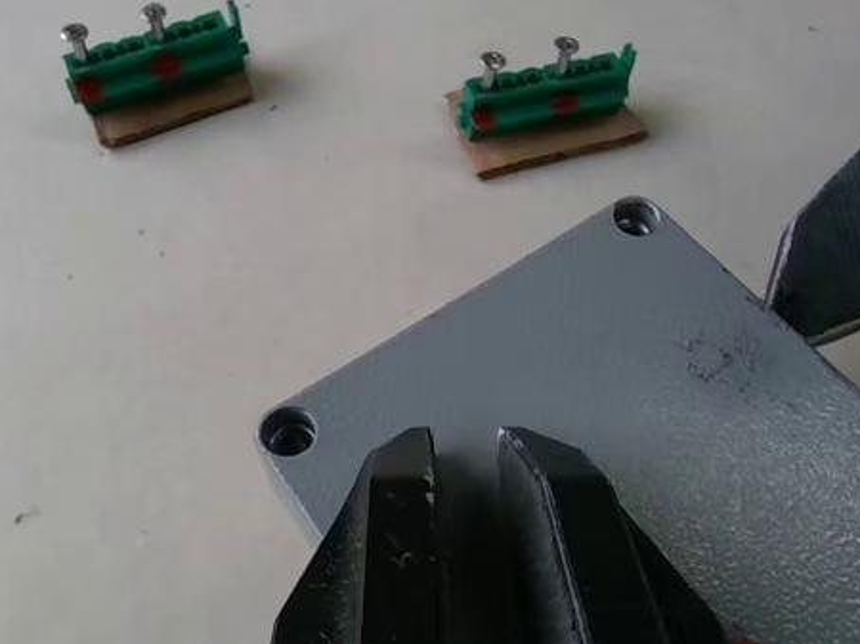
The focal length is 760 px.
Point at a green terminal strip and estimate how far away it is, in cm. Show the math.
Position in the image: (530, 98)
Endpoints: (457, 113), (628, 76)
Apparent size = √((628 − 457)² + (113 − 76)²) = 175 px
Actual size ≈ 4.8 cm
Depth = focal length × actual size / apparent size = 760 × 4.8 / 175 = 20.8 cm
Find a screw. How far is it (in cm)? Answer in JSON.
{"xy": [75, 33], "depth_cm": 18.5}
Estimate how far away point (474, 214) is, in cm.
19.8
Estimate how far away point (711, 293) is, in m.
0.119
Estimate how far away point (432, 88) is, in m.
0.217
